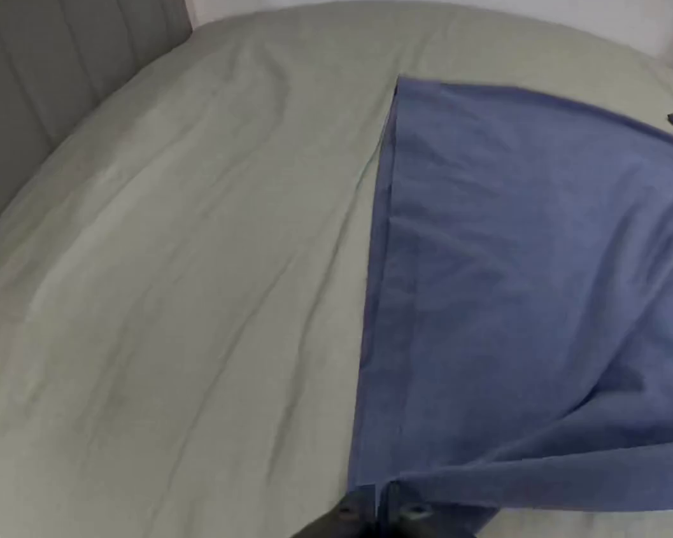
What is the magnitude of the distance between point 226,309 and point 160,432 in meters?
0.085

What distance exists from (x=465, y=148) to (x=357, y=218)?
138 mm

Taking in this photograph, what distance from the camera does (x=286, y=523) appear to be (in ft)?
0.460

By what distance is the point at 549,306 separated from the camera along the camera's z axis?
202 millimetres

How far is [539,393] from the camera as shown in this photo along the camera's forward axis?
6.66 inches

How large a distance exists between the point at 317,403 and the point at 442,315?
0.088 meters

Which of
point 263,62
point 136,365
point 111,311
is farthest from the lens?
point 263,62

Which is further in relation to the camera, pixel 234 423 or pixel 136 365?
pixel 136 365

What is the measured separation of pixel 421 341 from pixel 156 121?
0.458 m

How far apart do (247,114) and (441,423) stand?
1.258 feet

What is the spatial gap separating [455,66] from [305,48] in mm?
249

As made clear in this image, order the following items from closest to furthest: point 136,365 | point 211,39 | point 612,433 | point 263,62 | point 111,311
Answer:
point 612,433 → point 136,365 → point 111,311 → point 263,62 → point 211,39

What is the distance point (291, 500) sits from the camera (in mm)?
147

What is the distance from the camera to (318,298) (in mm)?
220

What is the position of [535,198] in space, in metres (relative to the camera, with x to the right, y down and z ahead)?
(0.159, -0.064, 0.267)

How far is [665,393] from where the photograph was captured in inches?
5.96

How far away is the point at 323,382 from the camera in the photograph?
18.6cm

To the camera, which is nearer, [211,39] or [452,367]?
[452,367]

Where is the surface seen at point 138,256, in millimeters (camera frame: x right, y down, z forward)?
(-160, -16, 269)

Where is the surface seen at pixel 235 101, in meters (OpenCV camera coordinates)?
(-0.132, -0.218, 0.433)

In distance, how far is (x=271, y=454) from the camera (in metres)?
0.163

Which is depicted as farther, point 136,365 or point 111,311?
point 111,311

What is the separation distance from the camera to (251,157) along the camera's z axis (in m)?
0.334
